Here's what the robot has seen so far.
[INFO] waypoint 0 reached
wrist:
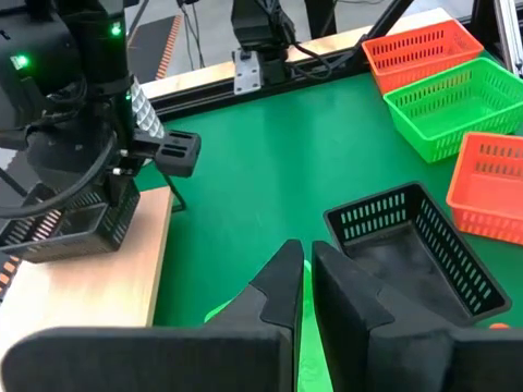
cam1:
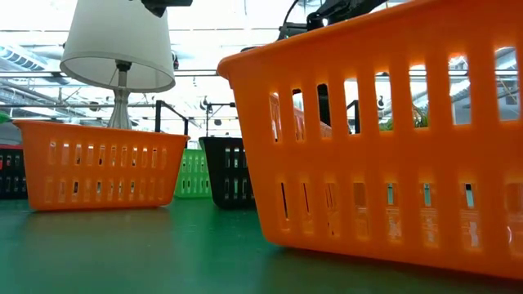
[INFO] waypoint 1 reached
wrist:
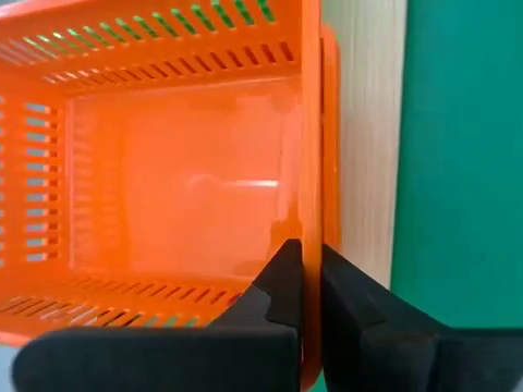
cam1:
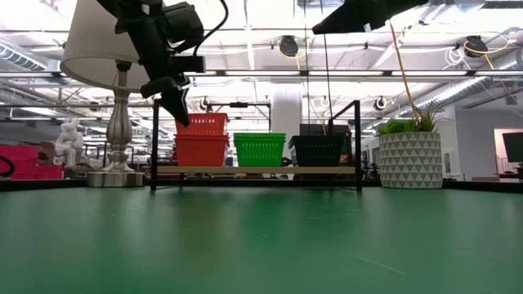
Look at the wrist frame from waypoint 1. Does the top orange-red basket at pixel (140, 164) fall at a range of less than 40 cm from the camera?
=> Yes
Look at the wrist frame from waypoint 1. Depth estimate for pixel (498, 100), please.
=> Approximately 19.6 cm
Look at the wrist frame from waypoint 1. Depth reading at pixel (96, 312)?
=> Approximately 16.9 cm
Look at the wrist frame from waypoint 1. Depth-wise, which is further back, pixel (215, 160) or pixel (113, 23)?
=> Pixel (215, 160)
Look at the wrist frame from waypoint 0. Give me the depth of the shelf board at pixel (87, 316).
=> Approximately 37.8 cm
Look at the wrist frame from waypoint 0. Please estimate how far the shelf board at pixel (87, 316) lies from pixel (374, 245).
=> Approximately 32.2 cm
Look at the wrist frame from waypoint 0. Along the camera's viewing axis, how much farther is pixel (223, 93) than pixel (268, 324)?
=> Approximately 62.6 cm
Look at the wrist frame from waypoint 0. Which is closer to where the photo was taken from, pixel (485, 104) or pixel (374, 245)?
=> Pixel (374, 245)
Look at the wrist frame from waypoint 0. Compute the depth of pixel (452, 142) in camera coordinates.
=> Approximately 42.7 cm
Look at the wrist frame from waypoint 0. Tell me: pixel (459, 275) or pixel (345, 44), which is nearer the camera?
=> Pixel (459, 275)
